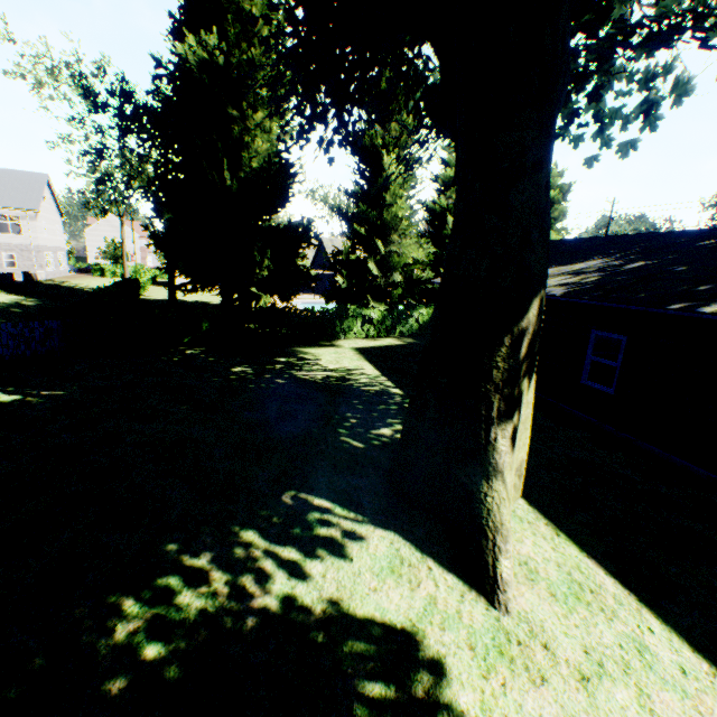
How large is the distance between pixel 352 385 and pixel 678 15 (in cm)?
1249

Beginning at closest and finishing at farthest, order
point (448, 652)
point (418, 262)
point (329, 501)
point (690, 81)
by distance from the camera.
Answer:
1. point (448, 652)
2. point (329, 501)
3. point (690, 81)
4. point (418, 262)

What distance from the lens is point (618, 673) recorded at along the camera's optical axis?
383 cm

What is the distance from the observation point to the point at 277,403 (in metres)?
10.6

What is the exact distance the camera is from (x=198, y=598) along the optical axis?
14.5 ft

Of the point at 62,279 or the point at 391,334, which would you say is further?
the point at 62,279

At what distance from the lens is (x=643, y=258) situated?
35.3 ft

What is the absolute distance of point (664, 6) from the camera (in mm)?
8406

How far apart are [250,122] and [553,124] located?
21.6 m

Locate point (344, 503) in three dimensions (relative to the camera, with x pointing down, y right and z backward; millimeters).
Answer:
(2564, -247, -6336)

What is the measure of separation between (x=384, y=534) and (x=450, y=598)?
4.37ft

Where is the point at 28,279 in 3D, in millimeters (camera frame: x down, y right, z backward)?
(-7539, -31492, -34219)

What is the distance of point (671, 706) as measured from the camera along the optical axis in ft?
11.7

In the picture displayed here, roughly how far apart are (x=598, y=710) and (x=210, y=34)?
28981mm

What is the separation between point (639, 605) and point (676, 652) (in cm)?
59

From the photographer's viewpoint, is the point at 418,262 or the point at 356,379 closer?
the point at 356,379

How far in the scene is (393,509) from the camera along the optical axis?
20.5 ft

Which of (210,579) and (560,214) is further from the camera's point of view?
(560,214)

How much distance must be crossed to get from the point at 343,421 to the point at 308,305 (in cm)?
3251

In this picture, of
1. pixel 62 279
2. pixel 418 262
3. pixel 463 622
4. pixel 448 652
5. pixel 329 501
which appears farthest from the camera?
pixel 62 279

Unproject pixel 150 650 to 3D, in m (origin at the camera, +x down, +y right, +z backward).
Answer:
(3.10, -2.21, -3.81)

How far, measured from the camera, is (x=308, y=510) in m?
6.11

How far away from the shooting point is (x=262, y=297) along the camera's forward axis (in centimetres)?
2252
